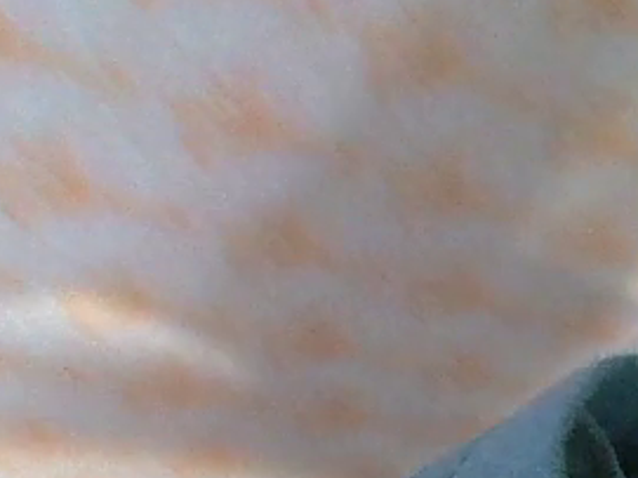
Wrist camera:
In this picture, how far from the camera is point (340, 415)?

About 66.7 centimetres from the camera.

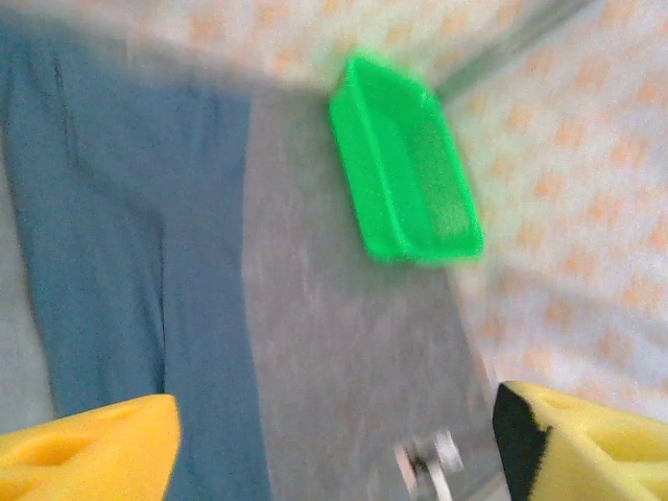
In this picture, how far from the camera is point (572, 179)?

About 68.6 centimetres from the camera.

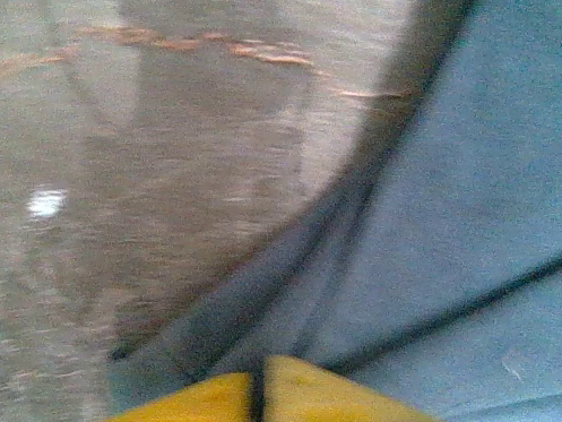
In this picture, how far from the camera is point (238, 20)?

About 8.3 centimetres from the camera.

